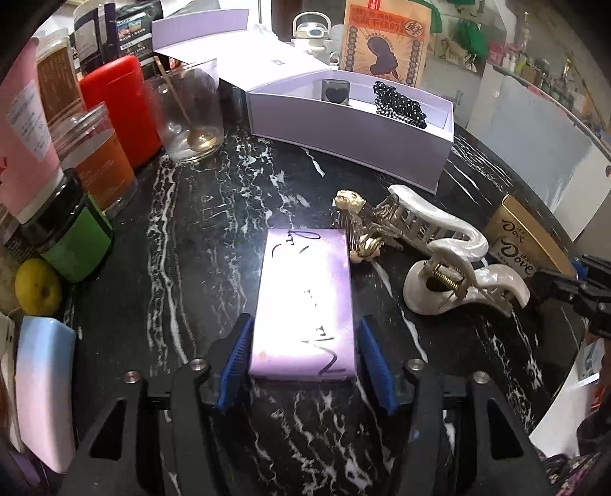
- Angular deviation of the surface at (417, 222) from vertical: 14 degrees
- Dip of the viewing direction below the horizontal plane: 53 degrees
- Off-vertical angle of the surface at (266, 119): 1 degree
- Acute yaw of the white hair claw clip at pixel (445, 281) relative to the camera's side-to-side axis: 39 degrees
